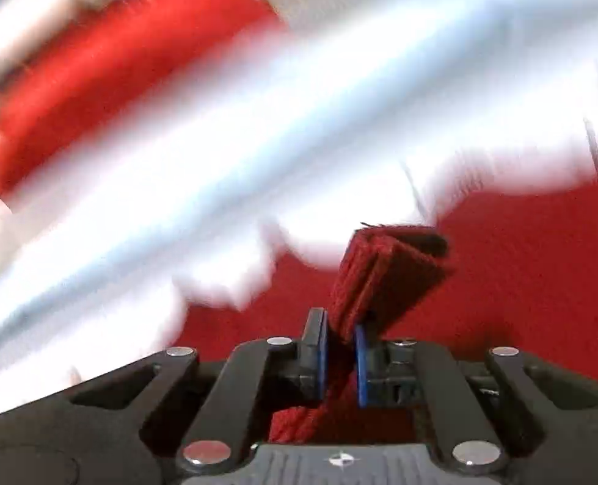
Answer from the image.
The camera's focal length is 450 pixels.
Can you tell how far the spot at pixel (472, 325) is from the camera in centimetres?
about 26.1 centimeters
How far away does the spot at pixel (498, 290) sit from the point where this was shot in centimetres?
about 26.5 centimeters
The spot at pixel (534, 334): more than 44 centimeters from the lens or not?
no
Tell me the distance from the viewpoint to the spot at pixel (551, 268). Measure in centimetres.
about 25.2 centimeters
The spot at pixel (160, 410) closer than the spot at pixel (157, 263)?
yes
Estimate the distance that separates the spot at pixel (157, 263) and the spot at pixel (160, 410). Measure in centimetres.
about 50.0 centimeters
Range to the spot at pixel (257, 263) in centimetres?
about 44.0 centimeters
Let me check the distance from the spot at pixel (534, 334) to the spot at pixel (498, 290). Measure in centimetres.
about 3.9 centimeters
